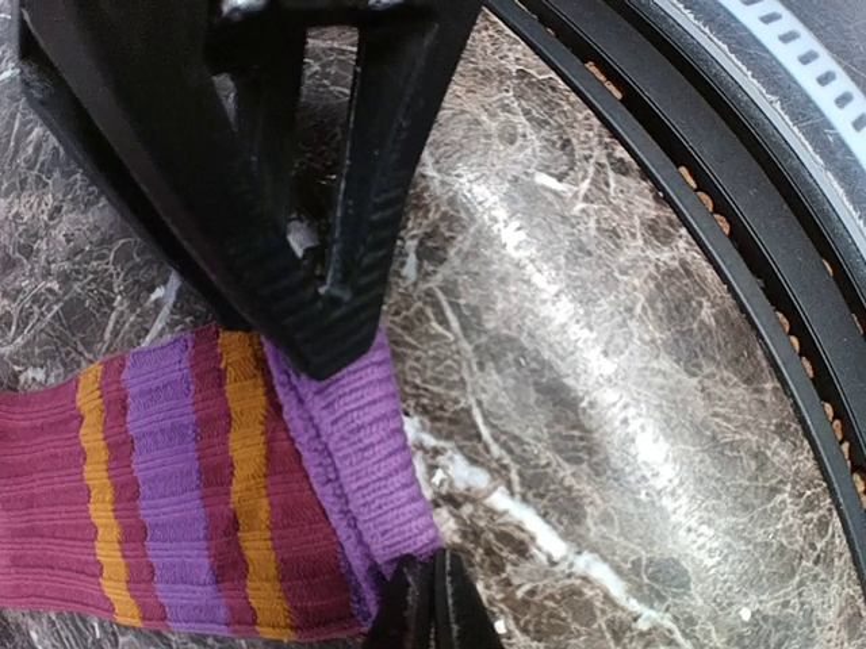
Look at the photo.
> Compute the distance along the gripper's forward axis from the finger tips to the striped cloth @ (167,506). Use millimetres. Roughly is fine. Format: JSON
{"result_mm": 11}
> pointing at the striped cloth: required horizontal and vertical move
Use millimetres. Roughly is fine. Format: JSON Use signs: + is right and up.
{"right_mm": -69, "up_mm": 3}
